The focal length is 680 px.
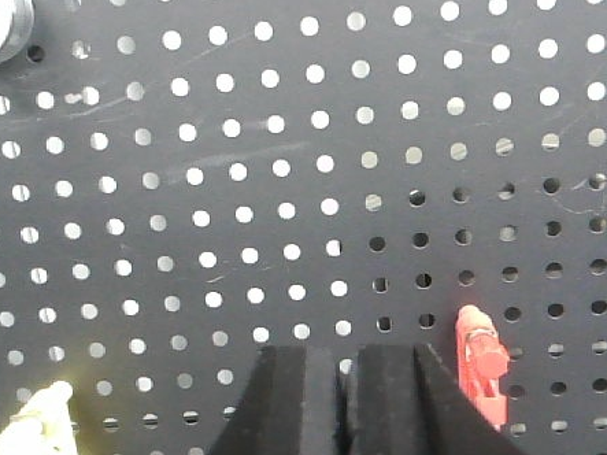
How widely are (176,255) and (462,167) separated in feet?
0.37

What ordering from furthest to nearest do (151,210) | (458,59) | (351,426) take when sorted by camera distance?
(151,210) > (458,59) > (351,426)

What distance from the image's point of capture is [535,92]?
24.0 centimetres

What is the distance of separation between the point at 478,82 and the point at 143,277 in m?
0.15

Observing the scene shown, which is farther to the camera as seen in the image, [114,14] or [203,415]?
[203,415]

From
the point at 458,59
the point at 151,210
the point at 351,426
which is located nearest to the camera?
the point at 351,426

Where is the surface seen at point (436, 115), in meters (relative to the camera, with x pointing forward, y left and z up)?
(0.245, -0.048, 0.041)

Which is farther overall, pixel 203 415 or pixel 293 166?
pixel 203 415

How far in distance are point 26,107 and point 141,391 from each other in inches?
4.64

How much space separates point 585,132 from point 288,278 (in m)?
0.12

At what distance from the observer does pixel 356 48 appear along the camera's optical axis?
24.2 cm

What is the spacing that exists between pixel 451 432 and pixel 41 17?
22.4 centimetres

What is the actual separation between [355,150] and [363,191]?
0.62 inches

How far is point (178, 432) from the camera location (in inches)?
11.09

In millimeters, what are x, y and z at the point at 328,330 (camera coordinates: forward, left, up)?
(267, -10, -41)

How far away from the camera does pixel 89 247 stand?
26.7cm

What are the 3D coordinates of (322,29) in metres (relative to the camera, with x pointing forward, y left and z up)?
(0.242, -0.007, 0.071)

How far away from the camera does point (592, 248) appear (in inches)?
9.89

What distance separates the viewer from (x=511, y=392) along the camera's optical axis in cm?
27.0

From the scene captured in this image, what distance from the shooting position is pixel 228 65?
0.25m

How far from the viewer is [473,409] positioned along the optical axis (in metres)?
0.09

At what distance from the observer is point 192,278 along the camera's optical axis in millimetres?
266

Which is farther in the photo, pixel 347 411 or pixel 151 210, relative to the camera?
pixel 151 210
